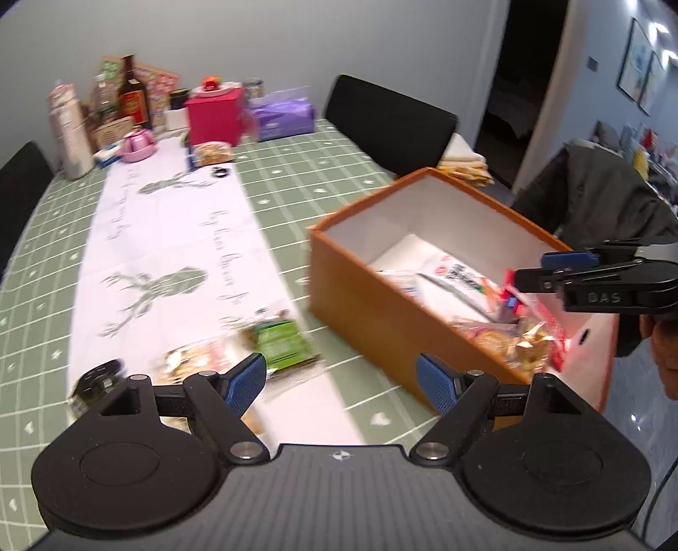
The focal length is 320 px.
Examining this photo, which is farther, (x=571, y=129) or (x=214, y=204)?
(x=571, y=129)

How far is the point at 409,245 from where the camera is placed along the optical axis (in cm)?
45.1

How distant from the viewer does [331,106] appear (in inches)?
31.74

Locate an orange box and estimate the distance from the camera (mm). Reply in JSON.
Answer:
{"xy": [365, 314], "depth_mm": 280}

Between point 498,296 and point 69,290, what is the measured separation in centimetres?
61.0

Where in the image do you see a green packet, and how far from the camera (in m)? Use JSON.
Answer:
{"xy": [282, 341], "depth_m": 0.301}

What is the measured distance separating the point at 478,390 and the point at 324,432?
216mm

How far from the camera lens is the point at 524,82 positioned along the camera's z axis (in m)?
2.133

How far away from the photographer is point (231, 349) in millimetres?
316

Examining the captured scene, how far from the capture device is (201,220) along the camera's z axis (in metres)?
0.459

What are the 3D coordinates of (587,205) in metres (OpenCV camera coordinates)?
(0.542, -0.171, 0.521)

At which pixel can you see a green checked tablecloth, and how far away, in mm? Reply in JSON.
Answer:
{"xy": [297, 178], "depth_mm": 561}

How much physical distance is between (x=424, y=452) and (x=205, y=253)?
412 millimetres

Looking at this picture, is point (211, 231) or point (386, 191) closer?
point (386, 191)

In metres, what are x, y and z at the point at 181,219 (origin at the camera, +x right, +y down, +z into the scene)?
(-0.255, -0.102, 0.455)

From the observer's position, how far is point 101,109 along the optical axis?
0.601m

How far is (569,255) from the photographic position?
225mm

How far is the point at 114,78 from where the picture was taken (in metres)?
0.574

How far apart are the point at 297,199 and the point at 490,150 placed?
2.830 metres

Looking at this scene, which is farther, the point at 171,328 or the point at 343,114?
the point at 343,114
